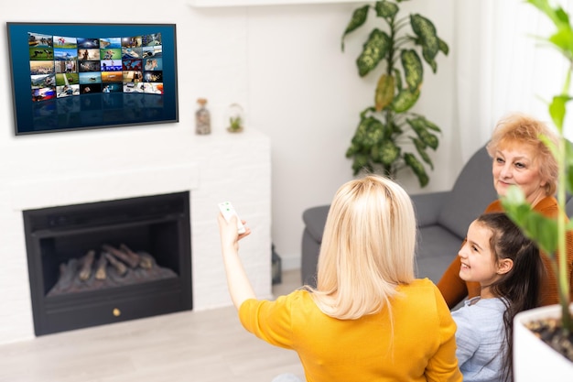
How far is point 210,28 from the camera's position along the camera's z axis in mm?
3840

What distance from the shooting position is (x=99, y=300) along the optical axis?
3.72 metres

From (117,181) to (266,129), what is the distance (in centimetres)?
94

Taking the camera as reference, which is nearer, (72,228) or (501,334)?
(501,334)

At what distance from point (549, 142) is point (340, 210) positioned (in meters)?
0.68

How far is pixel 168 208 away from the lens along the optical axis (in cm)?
374

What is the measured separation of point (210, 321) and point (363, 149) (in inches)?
49.8

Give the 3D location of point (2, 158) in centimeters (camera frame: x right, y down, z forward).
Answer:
(-126, -15, 338)

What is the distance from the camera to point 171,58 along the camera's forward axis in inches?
148

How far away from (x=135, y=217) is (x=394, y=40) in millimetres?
1673

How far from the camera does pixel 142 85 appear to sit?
3.70 metres

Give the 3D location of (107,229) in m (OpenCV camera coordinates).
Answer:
(-0.86, 0.19, 3.68)

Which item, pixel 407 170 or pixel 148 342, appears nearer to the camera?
pixel 148 342

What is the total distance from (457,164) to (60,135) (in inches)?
89.1

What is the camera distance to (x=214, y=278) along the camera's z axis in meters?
3.92

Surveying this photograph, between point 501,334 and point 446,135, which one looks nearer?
point 501,334

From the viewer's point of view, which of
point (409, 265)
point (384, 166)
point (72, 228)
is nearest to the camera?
point (409, 265)

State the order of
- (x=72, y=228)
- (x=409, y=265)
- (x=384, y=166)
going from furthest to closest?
(x=384, y=166), (x=72, y=228), (x=409, y=265)

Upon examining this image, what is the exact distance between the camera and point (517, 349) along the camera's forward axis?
1135 mm

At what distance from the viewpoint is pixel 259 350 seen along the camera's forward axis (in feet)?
11.6

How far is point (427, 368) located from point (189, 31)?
2.39m

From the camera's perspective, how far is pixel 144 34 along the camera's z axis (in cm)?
366

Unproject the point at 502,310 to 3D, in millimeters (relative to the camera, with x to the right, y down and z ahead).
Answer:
(584, 321, 2062)
